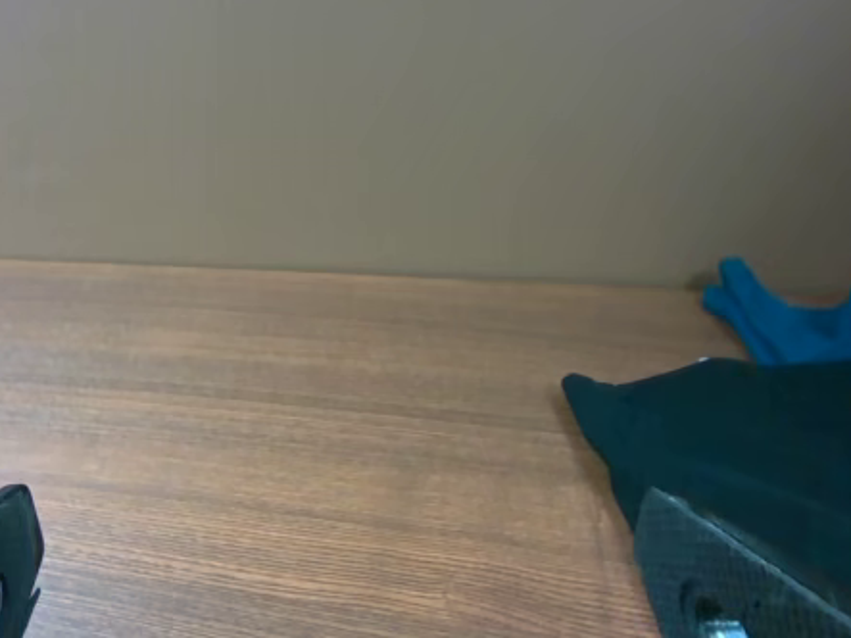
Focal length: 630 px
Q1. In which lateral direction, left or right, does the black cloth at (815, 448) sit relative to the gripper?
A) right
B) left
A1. A

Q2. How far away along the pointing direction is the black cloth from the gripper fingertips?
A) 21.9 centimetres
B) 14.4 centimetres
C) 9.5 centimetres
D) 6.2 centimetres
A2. A

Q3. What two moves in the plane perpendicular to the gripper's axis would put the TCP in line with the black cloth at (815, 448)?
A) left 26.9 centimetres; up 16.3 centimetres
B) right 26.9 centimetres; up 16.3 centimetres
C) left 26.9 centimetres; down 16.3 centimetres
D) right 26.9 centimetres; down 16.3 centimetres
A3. D

